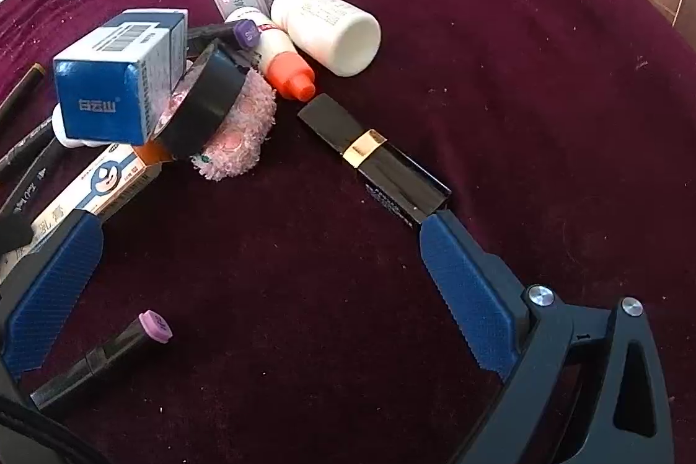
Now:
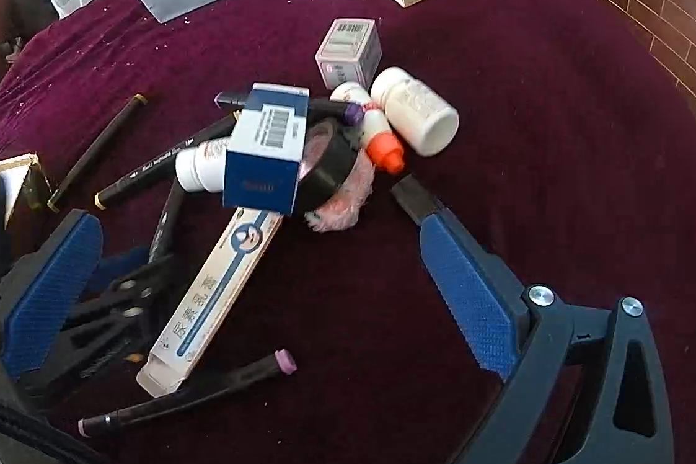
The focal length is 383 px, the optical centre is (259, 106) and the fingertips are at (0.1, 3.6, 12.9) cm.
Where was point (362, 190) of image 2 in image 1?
[259, 120]
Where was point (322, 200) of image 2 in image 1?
[207, 136]
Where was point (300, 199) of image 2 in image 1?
[177, 134]
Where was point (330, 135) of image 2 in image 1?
[210, 54]
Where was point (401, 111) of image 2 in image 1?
[306, 26]
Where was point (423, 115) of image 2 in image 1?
[330, 22]
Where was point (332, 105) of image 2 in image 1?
[221, 28]
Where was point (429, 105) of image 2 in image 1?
[337, 11]
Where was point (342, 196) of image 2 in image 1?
[231, 129]
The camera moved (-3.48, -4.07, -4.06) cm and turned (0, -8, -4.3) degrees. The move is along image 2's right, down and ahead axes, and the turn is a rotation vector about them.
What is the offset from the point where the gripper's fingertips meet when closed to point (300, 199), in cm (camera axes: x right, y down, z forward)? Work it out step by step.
Same point in image 1: (177, 134)
Lens distortion: small
With the camera's turn undone = (177, 134) rotated by (0, 8, 4.3) degrees = (230, 129)
Disparity in x = 230 - 300 = -70 px
Pixels from centre = 230 - 259 = -29 px
Depth = (focal length · move right - pixels from centre · move ahead) / disparity = (383 · (-3.48) - (-29) · (-4.06)) / (-70) = (-1332.84 - 117.74) / (-70) = -1450.58 / (-70) = 20.7 cm
Right of the camera = (x - centre x) · depth / focal length = (300 - 259) · 20.7 / 383 = 2.2 cm
Down from the camera = (y - centre y) · depth / focal length = (199 - 106) · 20.7 / 383 = 5.0 cm
From the fingertips = (right, down, depth) - fingertips = (2.2, 5.0, 20.7) - (0.1, 3.6, 12.9) = (2.1, 1.4, 7.8) cm
Between the fingers? no
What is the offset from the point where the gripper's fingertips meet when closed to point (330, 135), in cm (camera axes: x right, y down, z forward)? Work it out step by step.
Same point in image 1: (210, 54)
Lens distortion: small
With the camera's turn undone = (210, 54) rotated by (0, 8, 4.3) degrees = (268, 53)
Disparity in y = 53 - 135 = -82 px
Pixels from centre = 53 - 106 = -53 px
Depth = (focal length · move down - pixels from centre · move ahead) / disparity = (383 · (-4.07) - (-53) · (-4.06)) / (-82) = (-1558.81 - 215.18) / (-82) = -1773.99 / (-82) = 21.6 cm
Right of the camera = (x - centre x) · depth / focal length = (330 - 259) · 21.6 / 383 = 4.0 cm
Down from the camera = (y - centre y) · depth / focal length = (135 - 106) · 21.6 / 383 = 1.6 cm
From the fingertips = (right, down, depth) - fingertips = (4.0, 1.6, 21.6) - (0.1, 3.6, 12.9) = (3.9, -2.0, 8.7) cm
Between the fingers? no
